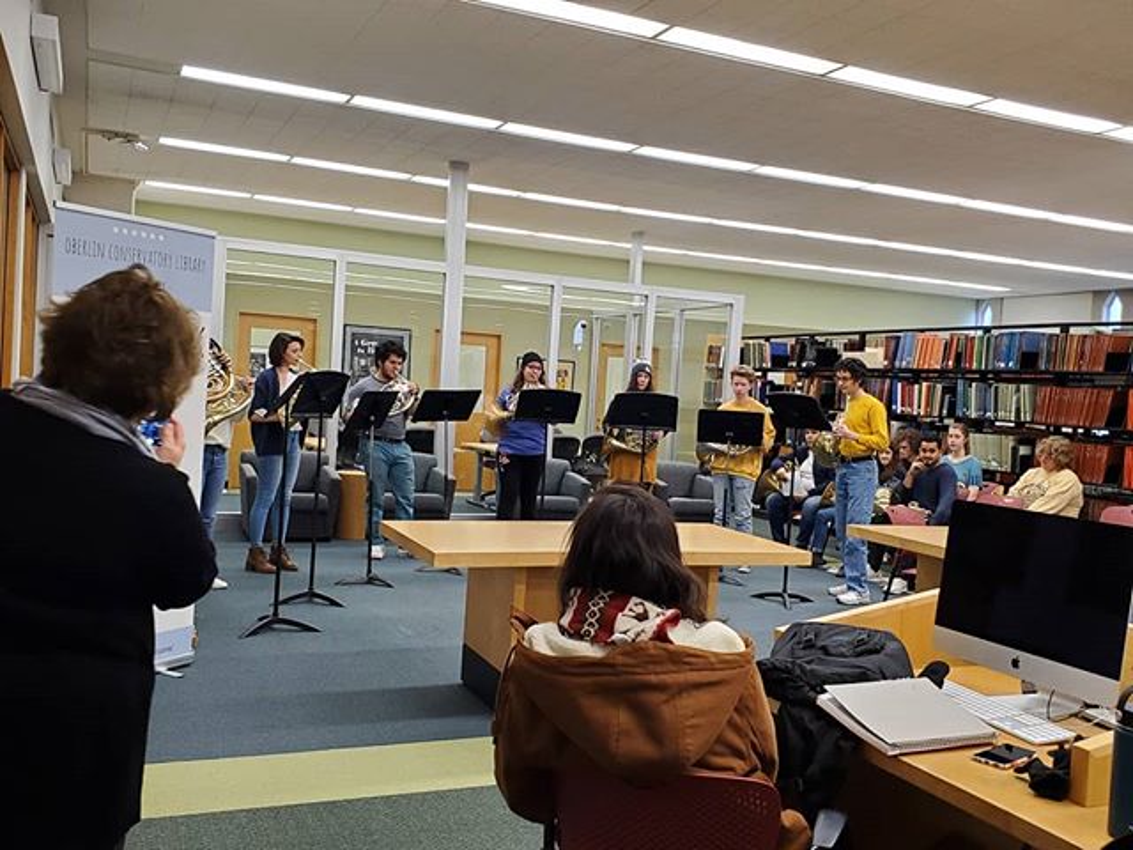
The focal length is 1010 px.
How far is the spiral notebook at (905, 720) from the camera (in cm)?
189.5
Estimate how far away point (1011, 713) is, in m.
2.08
